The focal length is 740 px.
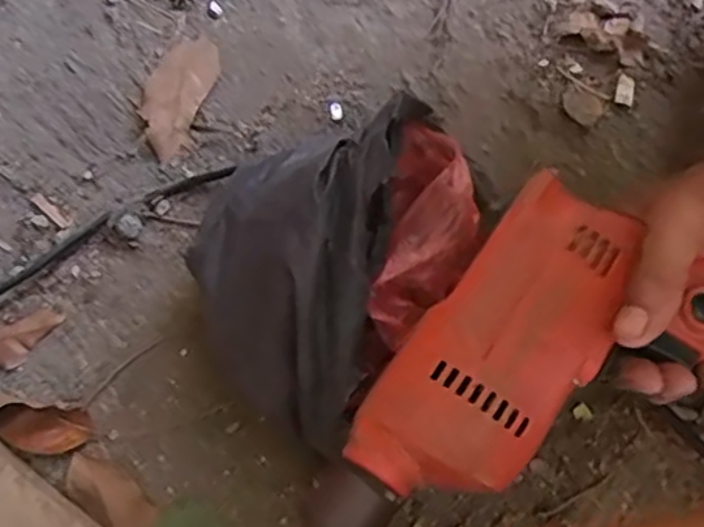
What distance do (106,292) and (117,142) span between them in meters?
0.10

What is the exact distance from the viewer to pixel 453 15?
19.92 inches

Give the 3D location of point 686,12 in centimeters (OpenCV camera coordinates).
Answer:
(22.3, -16.7, 49.6)

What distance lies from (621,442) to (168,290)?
0.28 metres

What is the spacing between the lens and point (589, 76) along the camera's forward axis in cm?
48.9

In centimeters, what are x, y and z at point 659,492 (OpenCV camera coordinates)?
(17.2, 12.8, 41.6)

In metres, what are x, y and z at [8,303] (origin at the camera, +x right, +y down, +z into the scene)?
(-0.220, 0.025, 0.476)

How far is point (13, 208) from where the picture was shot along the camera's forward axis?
1.621ft

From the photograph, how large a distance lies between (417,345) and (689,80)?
292 mm

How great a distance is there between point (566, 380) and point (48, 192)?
355 mm

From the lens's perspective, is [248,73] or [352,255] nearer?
[352,255]

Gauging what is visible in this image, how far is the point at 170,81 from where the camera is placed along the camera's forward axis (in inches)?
19.60

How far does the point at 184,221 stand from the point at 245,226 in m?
0.13

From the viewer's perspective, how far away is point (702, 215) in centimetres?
31.8

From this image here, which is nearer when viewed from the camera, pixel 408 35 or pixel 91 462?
pixel 91 462

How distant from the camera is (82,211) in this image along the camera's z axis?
48.6 cm

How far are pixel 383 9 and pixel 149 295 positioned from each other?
250 millimetres

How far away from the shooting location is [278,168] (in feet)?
1.25

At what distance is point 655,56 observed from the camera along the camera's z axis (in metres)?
0.49

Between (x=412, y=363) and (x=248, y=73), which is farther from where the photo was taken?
(x=248, y=73)

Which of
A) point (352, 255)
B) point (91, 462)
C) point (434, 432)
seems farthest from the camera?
point (91, 462)

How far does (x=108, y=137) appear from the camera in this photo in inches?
19.52

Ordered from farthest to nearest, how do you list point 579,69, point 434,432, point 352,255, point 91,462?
point 579,69, point 91,462, point 352,255, point 434,432
